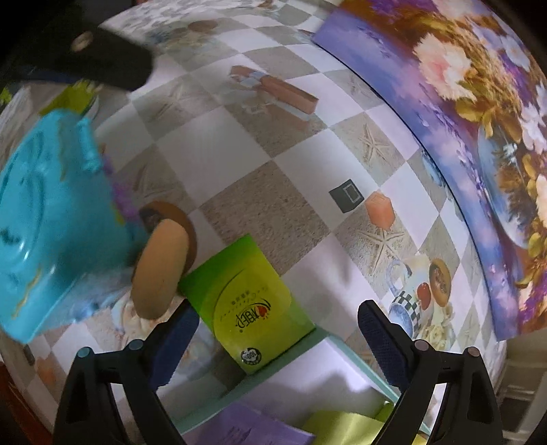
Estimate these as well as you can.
3D dist the spot at pixel column 323, row 216 to the spot at pixel column 387, row 266: 6.7 cm
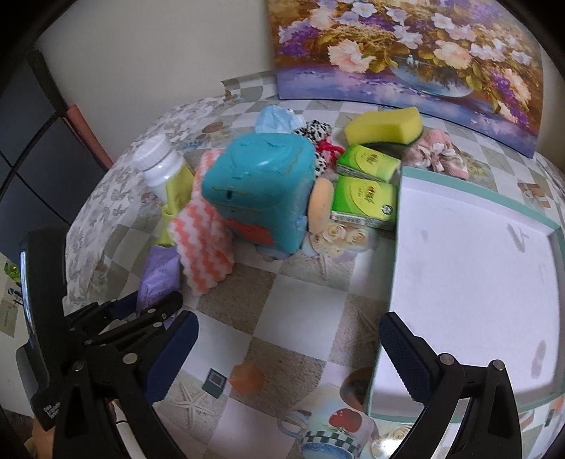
3D dist the spot at pixel column 169, row 246 to the spot at pixel column 188, row 253: 6.4 cm
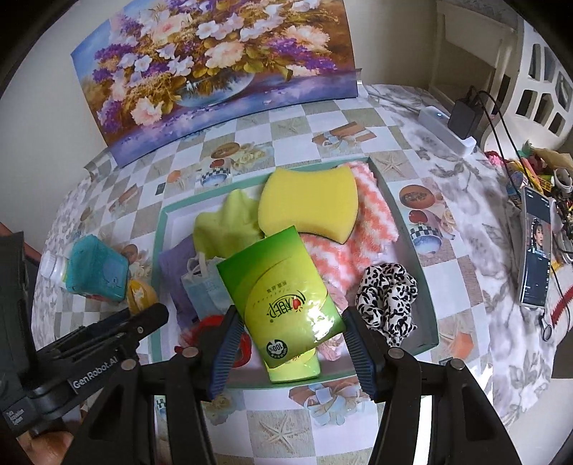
3D dist the spot at pixel column 350, row 387 to the spot at pixel column 306, row 389: 4.4 cm
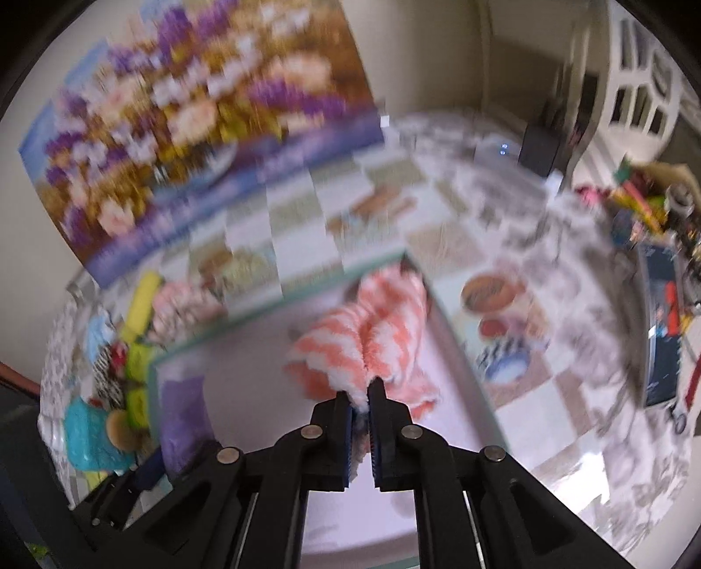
3D dist the spot at pixel column 337, row 292 to the spot at pixel column 530, row 259: 19.5 cm
